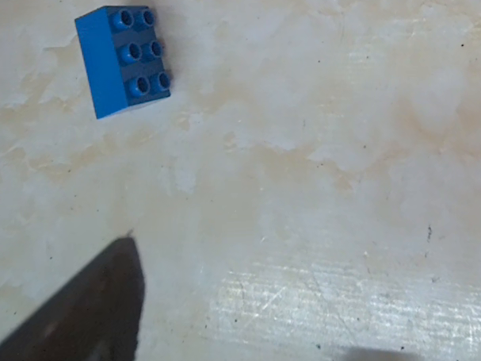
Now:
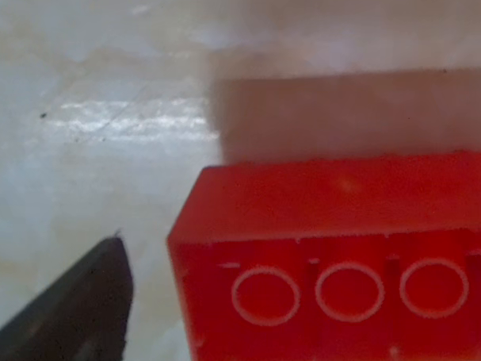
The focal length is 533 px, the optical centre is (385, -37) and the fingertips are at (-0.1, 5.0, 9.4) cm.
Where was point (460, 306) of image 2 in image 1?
out of view
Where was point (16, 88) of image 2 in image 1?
[451, 31]
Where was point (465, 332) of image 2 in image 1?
out of view
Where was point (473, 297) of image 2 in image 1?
out of view
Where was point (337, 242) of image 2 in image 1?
out of view
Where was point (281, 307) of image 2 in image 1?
out of view
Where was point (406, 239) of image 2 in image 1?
out of view
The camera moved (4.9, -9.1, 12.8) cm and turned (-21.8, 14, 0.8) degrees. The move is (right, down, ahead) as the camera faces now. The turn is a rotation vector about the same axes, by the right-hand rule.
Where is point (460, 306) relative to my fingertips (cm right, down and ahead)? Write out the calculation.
Match in image 1: out of view, so can't triangulate
Estimated depth ≈ 10.2 cm
Right of the camera ≈ 1.4 cm
Down from the camera ≈ 6.2 cm
Offset = (right, down, depth) - fingertips = (1.4, 6.2, 10.2) - (-0.1, 5.0, 9.4) = (1.5, 1.2, 0.8) cm
Between the fingers? maybe
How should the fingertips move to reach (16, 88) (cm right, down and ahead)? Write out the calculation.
Match in image 1: (451, 31)
Lens distortion: small
Without the rotation = (451, 31) rotated by (21.8, -14, -0.8) degrees = (318, -176)
Disparity in x = 318 - 16 = 302 px
Pixels from centre = 318 - 385 = -67 px
Depth = (focal length · move right - pixels from centre · move ahead) / disparity = (533 · 4.9 - (-67) · 12.8) / 302 = (2611.7 - (-857.6)) / 302 = 3469.3 / 302 = 11.5 cm
Right of the camera ≈ -8.0 cm
Down from the camera ≈ 2.5 cm
Offset = (right, down, depth) - fingertips = (-8.0, 2.5, 11.5) - (-0.1, 5.0, 9.4) = (-7.9, -2.5, 2.1) cm
Between the fingers? no
